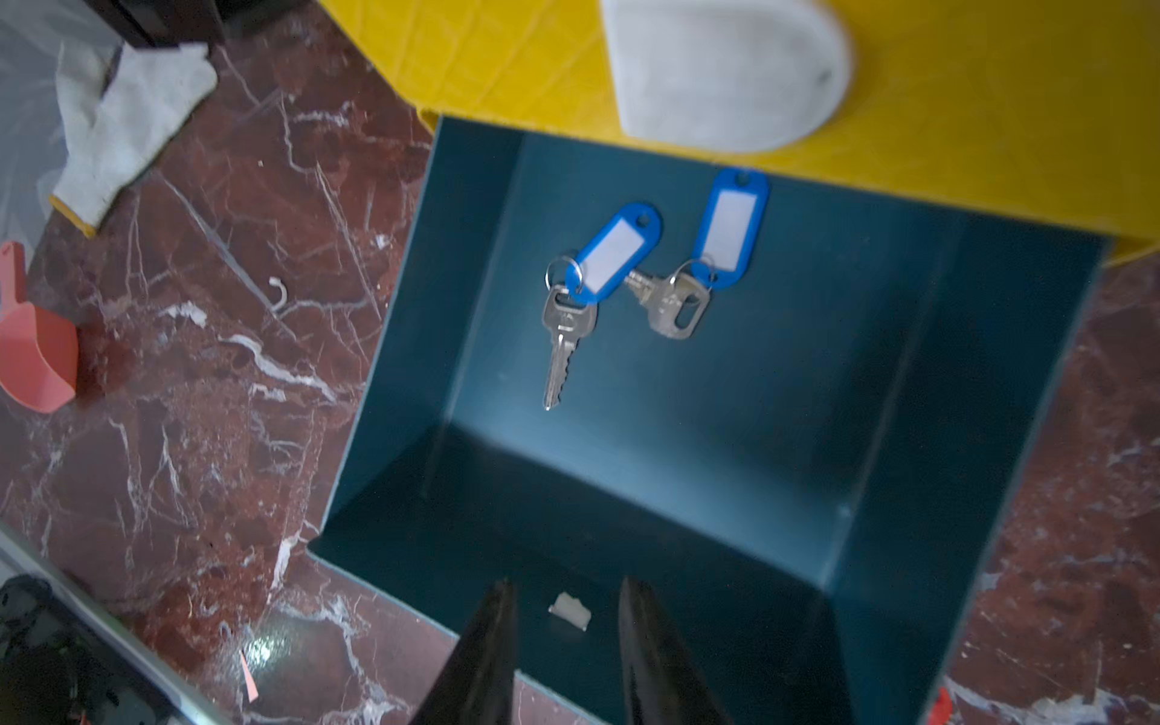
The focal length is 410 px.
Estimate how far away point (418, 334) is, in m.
0.179
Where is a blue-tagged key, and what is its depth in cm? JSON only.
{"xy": [626, 240], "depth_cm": 18.5}
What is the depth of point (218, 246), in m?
0.344
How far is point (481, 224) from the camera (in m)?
0.190
